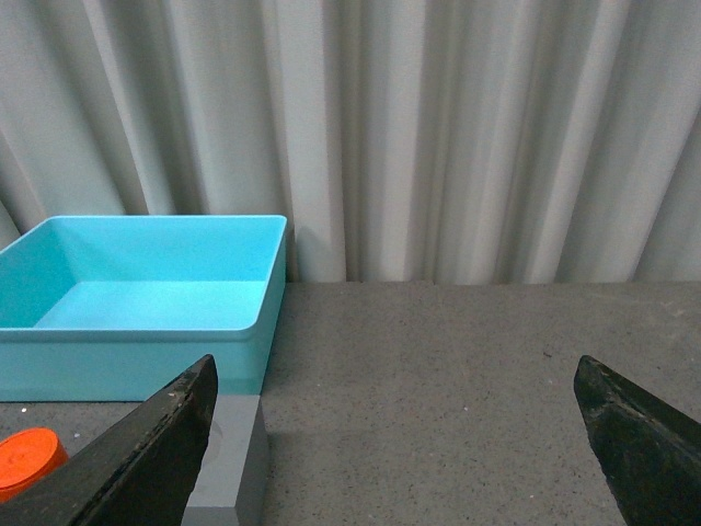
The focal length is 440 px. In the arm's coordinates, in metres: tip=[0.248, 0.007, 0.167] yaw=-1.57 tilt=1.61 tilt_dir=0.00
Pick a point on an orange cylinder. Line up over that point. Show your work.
Orange cylinder: at (23, 456)
Where the gripper would land: below the image
Error right in the image ≈ -0.234 m
Error up in the image ≈ 0.119 m
Image right, in the arm's axes = (cos(yaw), sin(yaw)) = (cos(-1.57), sin(-1.57)) = (0.001, -1.000)
Image up, in the arm's axes = (-sin(yaw), cos(yaw)) = (1.000, 0.001)
Move = error right * image right + error up * image up = -0.234 * (0.001, -1.000) + 0.119 * (1.000, 0.001) = (0.119, 0.234) m
Goal = tip + move = (0.248, 0.007) + (0.119, 0.234) = (0.367, 0.241) m
Length of the move = sqrt(0.119^2 + 0.234^2) = 0.263 m
Lined up already (within 0.02 m)? 0.263 >= 0.02, so no
